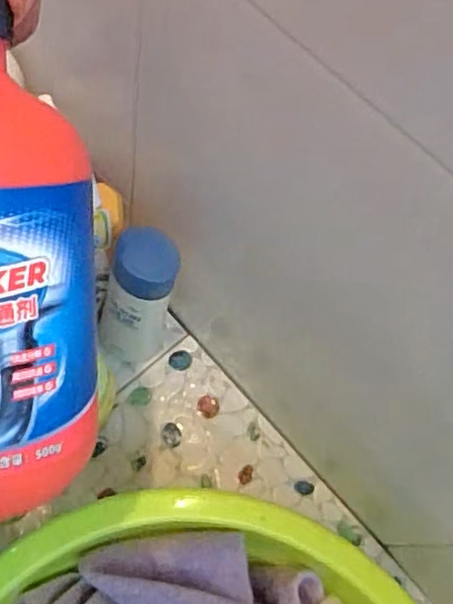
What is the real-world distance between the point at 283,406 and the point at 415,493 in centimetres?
12.4

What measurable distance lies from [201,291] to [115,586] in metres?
0.279

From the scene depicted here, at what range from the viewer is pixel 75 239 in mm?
181

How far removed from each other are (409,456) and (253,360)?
5.89 inches

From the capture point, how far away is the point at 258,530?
411mm

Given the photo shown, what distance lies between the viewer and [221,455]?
0.557 metres

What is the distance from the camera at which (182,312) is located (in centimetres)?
59.4

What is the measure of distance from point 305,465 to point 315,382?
0.236ft

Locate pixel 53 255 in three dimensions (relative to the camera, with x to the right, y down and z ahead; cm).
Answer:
(-4.8, -1.3, 17.4)

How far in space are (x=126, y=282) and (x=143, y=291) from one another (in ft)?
0.044

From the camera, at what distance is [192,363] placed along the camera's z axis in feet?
1.908

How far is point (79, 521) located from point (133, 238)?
0.181m

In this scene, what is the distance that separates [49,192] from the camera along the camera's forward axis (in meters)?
0.169

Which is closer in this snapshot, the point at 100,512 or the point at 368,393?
the point at 100,512

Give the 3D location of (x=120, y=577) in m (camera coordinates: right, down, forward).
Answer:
(-0.064, 0.166, 0.383)

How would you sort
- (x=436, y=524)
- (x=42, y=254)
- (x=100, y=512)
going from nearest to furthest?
(x=42, y=254) < (x=100, y=512) < (x=436, y=524)

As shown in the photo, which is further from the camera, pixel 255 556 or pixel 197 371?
pixel 197 371

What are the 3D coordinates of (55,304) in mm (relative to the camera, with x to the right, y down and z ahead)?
(-49, 1, 177)

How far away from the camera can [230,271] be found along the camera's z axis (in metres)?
0.585

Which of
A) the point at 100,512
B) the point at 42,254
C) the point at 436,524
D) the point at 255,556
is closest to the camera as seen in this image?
the point at 42,254

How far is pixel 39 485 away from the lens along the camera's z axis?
0.189 metres

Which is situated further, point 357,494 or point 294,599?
point 357,494

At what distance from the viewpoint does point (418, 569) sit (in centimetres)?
53.3
